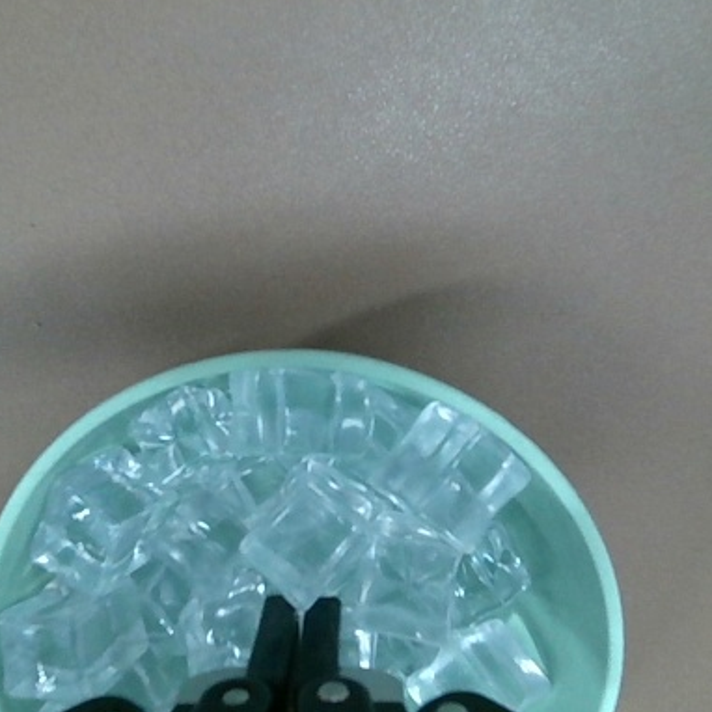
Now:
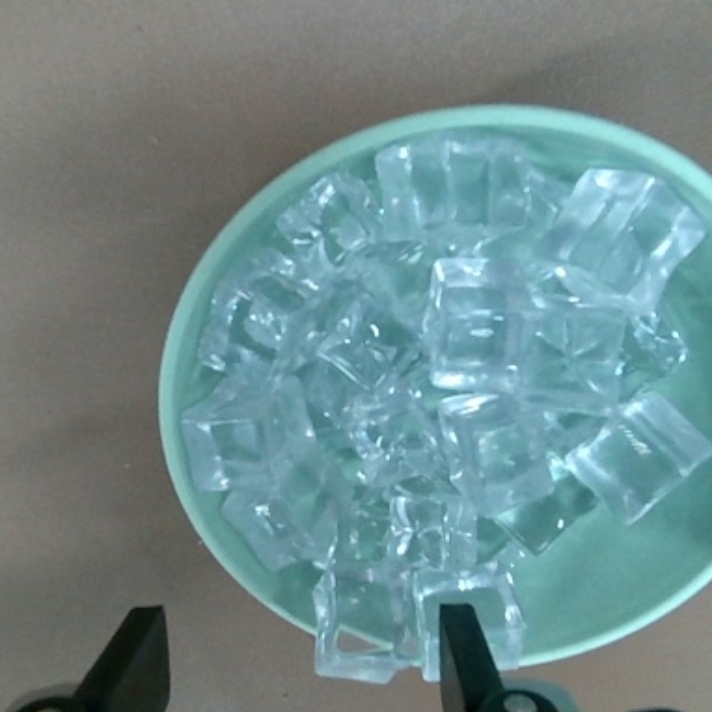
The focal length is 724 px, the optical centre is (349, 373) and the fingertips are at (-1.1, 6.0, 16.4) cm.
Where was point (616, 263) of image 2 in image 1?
[444, 497]
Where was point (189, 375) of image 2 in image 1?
[17, 571]
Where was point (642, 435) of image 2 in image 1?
[479, 667]
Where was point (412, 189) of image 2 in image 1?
[261, 410]
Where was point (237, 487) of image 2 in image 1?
[54, 697]
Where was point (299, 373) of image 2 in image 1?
[134, 576]
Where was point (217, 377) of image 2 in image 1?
[47, 576]
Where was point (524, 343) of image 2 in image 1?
[363, 560]
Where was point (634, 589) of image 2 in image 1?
out of view
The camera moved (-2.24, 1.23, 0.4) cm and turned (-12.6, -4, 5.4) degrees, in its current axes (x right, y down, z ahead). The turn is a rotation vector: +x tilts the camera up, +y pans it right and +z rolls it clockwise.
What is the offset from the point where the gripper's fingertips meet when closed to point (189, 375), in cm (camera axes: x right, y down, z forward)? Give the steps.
Match in image 1: (17, 571)
Lens distortion: small
With the camera's turn undone = (17, 571) rotated by (12.6, 4, -5.4) degrees = (99, 430)
Parallax in x = 99 - 189 = -90 px
Pixels from centre = 99 - 349 = -250 px
Depth = (focal length * move right - pixels from centre * move ahead) / parallax = (724 * (-2.24) - (-250) * 0.4) / (-90) = (-1621.76 - (-100)) / (-90) = -1521.76 / (-90) = 16.9 cm
Right of the camera = (x - centre x) * depth / focal length = (189 - 349) * 16.9 / 724 = -3.7 cm
Down from the camera = (y - centre y) * depth / focal length = (375 - 373) * 16.9 / 724 = 0.0 cm
From the fingertips = (right, down, depth) - fingertips = (-3.7, 0.0, 16.9) - (-1.1, 6.0, 16.4) = (-2.6, -6.0, 0.5) cm
Is that point where the fingertips would close? no
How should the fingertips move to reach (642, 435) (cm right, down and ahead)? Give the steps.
Match in image 1: (479, 667)
Lens distortion: small
With the camera's turn undone = (479, 667) rotated by (12.6, 4, -5.4) degrees = (541, 482)
Parallax in x = 541 - 642 = -101 px
Pixels from centre = 541 - 349 = 192 px
Depth = (focal length * move right - pixels from centre * move ahead) / parallax = (724 * (-2.24) - 192 * 0.4) / (-101) = (-1621.76 - 76.8) / (-101) = -1698.56 / (-101) = 16.8 cm
Right of the camera = (x - centre x) * depth / focal length = (642 - 349) * 16.8 / 724 = 6.8 cm
Down from the camera = (y - centre y) * depth / focal length = (435 - 373) * 16.8 / 724 = 1.4 cm
From the fingertips = (right, down, depth) - fingertips = (6.8, 1.4, 16.8) - (-1.1, 6.0, 16.4) = (7.9, -4.6, 0.4) cm
Is that point where the fingertips would close? no
